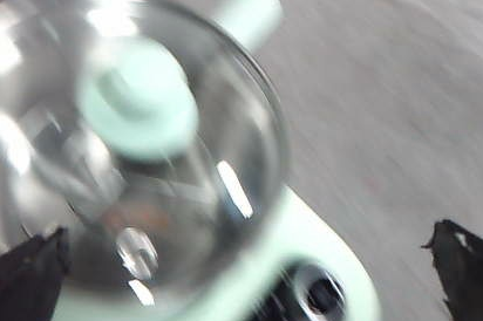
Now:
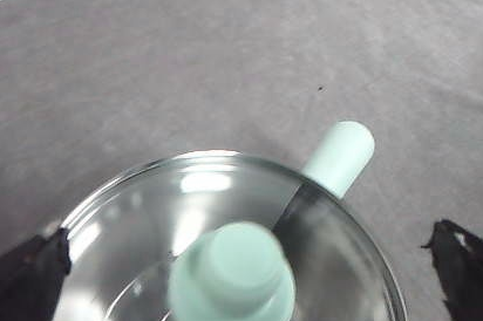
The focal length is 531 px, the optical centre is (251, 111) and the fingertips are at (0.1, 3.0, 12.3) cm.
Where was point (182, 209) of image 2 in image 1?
[92, 45]
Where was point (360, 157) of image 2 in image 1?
[267, 18]
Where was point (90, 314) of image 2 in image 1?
[7, 134]
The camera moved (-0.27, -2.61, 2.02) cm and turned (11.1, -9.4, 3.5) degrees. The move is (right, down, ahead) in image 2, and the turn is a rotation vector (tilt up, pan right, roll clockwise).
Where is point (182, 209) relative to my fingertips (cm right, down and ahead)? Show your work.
In image 1: (92, 45)
Lens distortion: small
Corrected for the turn = (92, 45) rotated by (-11.1, 9.4, -3.5) degrees = (183, 156)
Disparity in y = 156 - 209 = -53 px
Pixels from centre = 156 - 111 = 45 px
Depth = (focal length × move down - pixels from centre × move ahead) / disparity = (531 × (-2.61) - 45 × 2.02) / (-53) = (-1385.91 - 90.9) / (-53) = -1476.81 / (-53) = 27.9 cm
Right of the camera = (x - centre x) × depth / focal length = (182 - 251) × 27.9 / 531 = -3.6 cm
Down from the camera = (y - centre y) × depth / focal length = (209 - 111) × 27.9 / 531 = 5.1 cm
From the fingertips = (right, down, depth) - fingertips = (-3.6, 5.1, 27.9) - (0.1, 3.0, 12.3) = (-3.7, 2.1, 15.6) cm
Between the fingers? no
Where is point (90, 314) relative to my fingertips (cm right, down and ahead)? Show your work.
In image 1: (7, 134)
Lens distortion: small
Corrected for the turn = (7, 134) rotated by (-11.1, 9.4, -3.5) degrees = (106, 247)
Disparity in y = 247 - 314 = -67 px
Pixels from centre = 247 - 111 = 136 px
Depth = (focal length × move down - pixels from centre × move ahead) / disparity = (531 × (-2.61) - 136 × 2.02) / (-67) = (-1385.91 - 274.72) / (-67) = -1660.63 / (-67) = 24.8 cm
Right of the camera = (x - centre x) × depth / focal length = (90 - 251) × 24.8 / 531 = -7.5 cm
Down from the camera = (y - centre y) × depth / focal length = (314 - 111) × 24.8 / 531 = 9.5 cm
From the fingertips = (right, down, depth) - fingertips = (-7.5, 9.5, 24.8) - (0.1, 3.0, 12.3) = (-7.6, 6.5, 12.5) cm
Between the fingers? no
